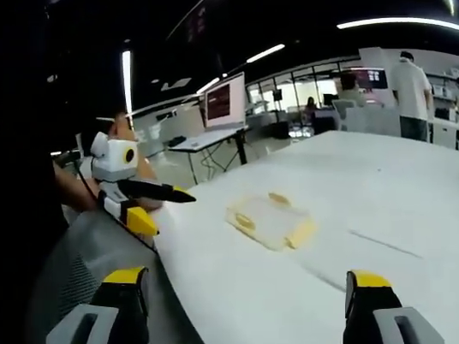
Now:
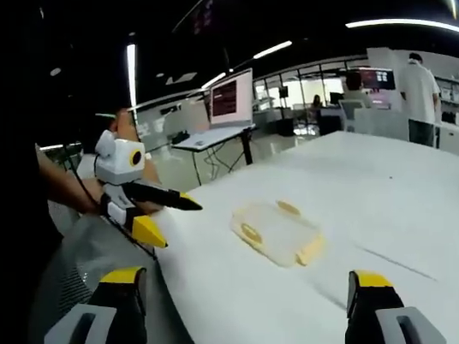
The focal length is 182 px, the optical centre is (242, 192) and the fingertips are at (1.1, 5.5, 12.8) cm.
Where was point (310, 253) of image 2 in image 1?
[301, 238]
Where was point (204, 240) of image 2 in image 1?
[200, 232]
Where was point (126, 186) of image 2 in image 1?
[121, 182]
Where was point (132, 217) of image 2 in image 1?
[126, 209]
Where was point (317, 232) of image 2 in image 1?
[307, 219]
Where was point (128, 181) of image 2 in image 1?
[123, 178]
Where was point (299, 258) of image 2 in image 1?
[290, 242]
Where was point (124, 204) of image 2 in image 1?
[119, 198]
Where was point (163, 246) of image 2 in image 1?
[155, 234]
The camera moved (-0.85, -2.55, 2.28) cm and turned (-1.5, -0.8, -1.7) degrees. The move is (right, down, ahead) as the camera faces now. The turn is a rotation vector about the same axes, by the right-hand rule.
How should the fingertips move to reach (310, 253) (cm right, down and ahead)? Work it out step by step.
Same point in image 1: (301, 238)
Lens distortion: too large to triangulate
Depth ≈ 25.7 cm
Right of the camera ≈ 10.6 cm
Down from the camera ≈ 9.5 cm
From the fingertips = (right, down, depth) - fingertips = (10.6, 9.5, 25.7) - (1.1, 5.5, 12.8) = (9.5, 4.0, 12.9) cm
Is that point where the fingertips would close? no
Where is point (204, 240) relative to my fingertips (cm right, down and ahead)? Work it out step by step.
Same point in image 1: (200, 232)
Lens distortion: too large to triangulate
Depth ≈ 35.2 cm
Right of the camera ≈ -7.7 cm
Down from the camera ≈ 9.7 cm
From the fingertips = (right, down, depth) - fingertips = (-7.7, 9.7, 35.2) - (1.1, 5.5, 12.8) = (-8.8, 4.2, 22.4) cm
Is that point where the fingertips would close? no
